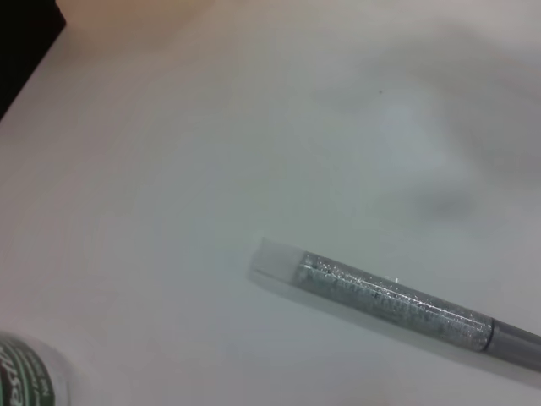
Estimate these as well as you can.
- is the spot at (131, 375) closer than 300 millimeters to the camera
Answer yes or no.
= Yes
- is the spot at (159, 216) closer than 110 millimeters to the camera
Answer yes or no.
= No
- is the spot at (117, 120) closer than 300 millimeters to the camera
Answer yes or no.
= Yes
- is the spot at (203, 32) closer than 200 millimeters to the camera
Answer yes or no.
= No
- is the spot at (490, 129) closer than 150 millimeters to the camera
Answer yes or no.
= No
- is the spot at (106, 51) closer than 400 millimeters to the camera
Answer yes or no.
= Yes
